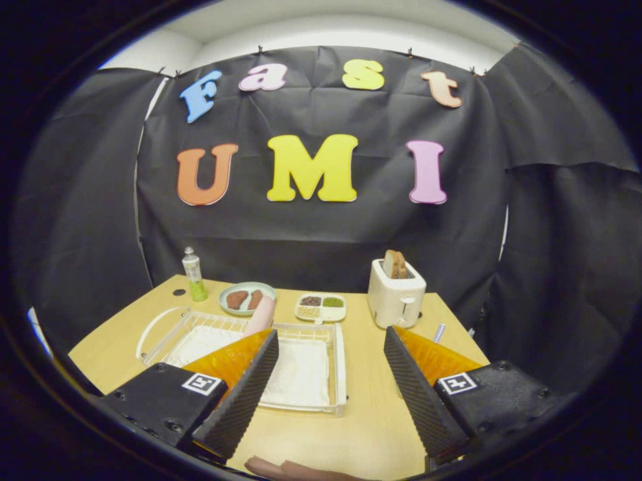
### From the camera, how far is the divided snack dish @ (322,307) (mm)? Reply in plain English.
It's roughly 651 mm from the lens.

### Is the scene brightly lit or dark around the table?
Brightly lit

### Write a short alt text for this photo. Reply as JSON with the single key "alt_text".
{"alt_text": "Fisheye view of a table with a toaster, a bottle, plates of food and a white rack, in front of a black curtain with colorful letters."}

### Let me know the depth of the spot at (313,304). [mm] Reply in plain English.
670 mm from the camera.

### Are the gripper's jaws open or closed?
Open

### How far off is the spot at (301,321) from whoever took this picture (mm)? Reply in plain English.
581 mm from the camera.

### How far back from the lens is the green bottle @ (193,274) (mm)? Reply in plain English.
Close to 622 mm.

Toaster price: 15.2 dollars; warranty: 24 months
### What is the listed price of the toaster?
15.2 dollars

